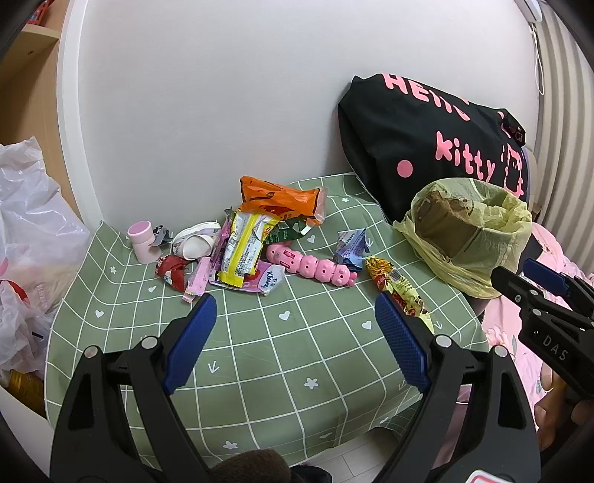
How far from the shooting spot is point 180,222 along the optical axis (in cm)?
43.4

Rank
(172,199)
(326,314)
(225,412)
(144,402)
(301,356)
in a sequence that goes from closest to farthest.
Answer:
(144,402) → (225,412) → (301,356) → (326,314) → (172,199)

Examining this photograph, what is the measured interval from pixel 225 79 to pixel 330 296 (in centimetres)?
40.7

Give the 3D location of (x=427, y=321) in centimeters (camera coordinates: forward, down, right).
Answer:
(25.3, 10.9, 17.8)

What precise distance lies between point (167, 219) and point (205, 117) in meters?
0.22

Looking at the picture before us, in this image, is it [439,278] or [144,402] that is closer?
[144,402]

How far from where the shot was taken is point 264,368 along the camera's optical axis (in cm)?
22.5

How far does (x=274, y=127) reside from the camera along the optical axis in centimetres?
40.3

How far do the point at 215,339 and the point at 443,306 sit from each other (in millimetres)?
325

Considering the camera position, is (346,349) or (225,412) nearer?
(225,412)

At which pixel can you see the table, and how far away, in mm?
[282,357], 238 mm

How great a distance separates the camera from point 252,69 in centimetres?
32.9

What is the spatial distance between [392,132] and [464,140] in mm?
218

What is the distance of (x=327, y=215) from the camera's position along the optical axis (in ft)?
1.36

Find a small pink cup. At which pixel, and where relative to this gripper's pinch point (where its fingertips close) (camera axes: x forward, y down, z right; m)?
(141, 242), offset (0.213, -0.030, -0.270)

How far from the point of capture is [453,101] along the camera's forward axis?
1.361 ft

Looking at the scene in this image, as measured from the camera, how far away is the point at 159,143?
0.34m

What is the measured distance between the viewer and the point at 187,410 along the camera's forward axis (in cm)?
17.1

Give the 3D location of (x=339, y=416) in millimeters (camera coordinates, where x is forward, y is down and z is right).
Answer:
(180, 181, 47)
